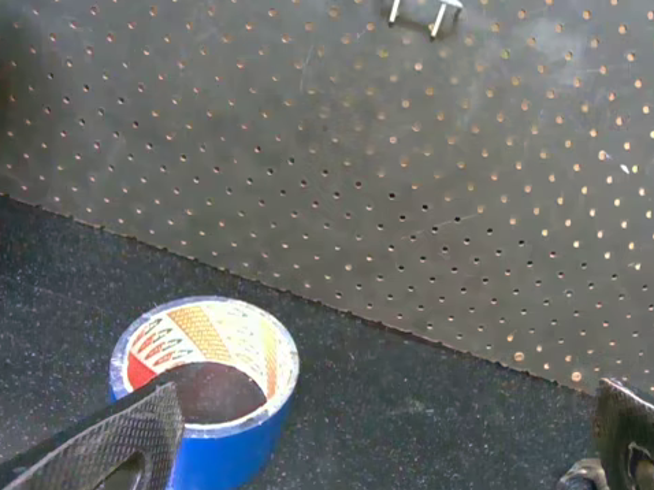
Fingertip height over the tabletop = 0.155 metres.
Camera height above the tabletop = 0.228 metres.
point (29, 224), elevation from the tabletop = 0.000 metres.
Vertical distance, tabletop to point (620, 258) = 0.119 metres.
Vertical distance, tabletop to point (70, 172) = 0.033 metres.
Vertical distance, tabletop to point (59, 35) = 0.129 metres.
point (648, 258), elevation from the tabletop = 0.126 metres.
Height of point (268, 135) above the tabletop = 0.113 metres.
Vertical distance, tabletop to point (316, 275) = 0.021 metres.
